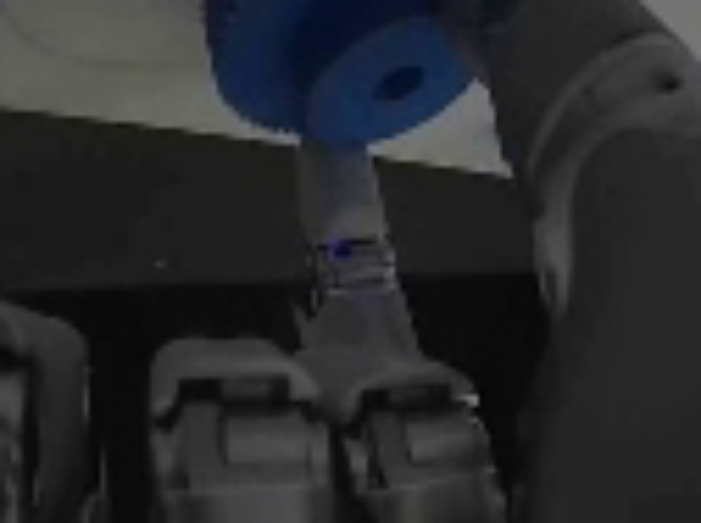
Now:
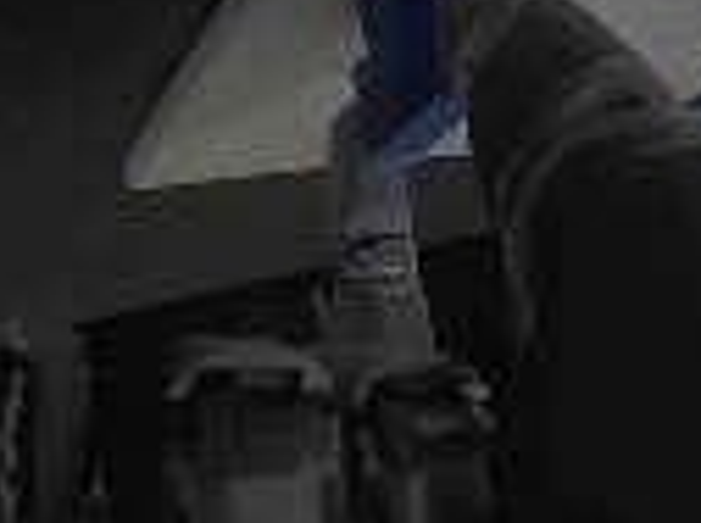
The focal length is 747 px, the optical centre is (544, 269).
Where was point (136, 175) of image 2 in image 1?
out of view
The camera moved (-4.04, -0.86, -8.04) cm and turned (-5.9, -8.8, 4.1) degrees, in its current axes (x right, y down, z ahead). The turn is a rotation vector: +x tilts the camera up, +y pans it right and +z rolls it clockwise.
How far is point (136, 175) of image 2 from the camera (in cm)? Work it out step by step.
Match in image 1: out of view, so can't triangulate
Depth ≈ 16.5 cm
